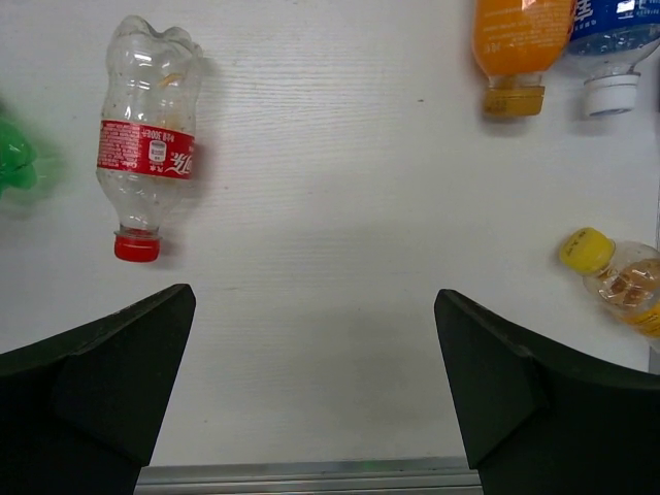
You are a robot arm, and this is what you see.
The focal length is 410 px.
- Quick check: is the hand left or right of the red-labelled bottle at (155, 72) in the frame?
(A) right
(B) left
- (A) right
- The blue bottle at (615, 31) stays where it is. Does the red-labelled bottle at (155, 72) need to be moved left or right to reach it?
(A) right
(B) left
- (A) right
